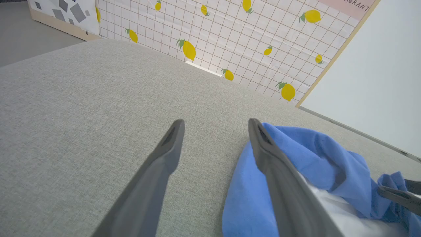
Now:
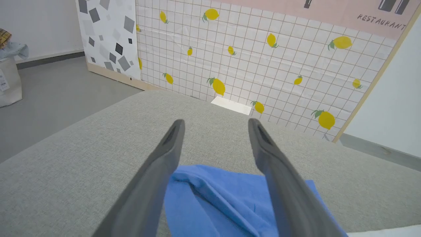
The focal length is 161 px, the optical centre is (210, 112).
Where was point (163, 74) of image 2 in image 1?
[127, 30]
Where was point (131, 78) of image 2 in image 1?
[86, 32]
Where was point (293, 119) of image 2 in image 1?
[259, 90]
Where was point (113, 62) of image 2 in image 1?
[65, 10]
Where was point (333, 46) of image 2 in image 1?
[303, 19]
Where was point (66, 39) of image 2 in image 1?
out of view
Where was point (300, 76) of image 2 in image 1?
[270, 47]
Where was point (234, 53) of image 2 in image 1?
[207, 14]
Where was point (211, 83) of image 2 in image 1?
[181, 46]
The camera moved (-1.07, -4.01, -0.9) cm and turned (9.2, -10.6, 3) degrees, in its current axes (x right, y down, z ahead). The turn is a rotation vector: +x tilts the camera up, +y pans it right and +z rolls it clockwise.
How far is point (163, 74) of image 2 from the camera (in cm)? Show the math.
Match in image 1: (127, 30)
Lens distortion: small
Without the rotation = (127, 30) rotated by (-9.2, 10.6, -3) degrees = (163, 68)
Disparity in y = 68 − 74 = -6 px, too small to triangulate
Depth by eye ≈ 102.5 cm
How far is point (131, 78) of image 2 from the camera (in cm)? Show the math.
Match in image 1: (86, 32)
Lens distortion: too large to triangulate
Depth by eye ≈ 114.9 cm
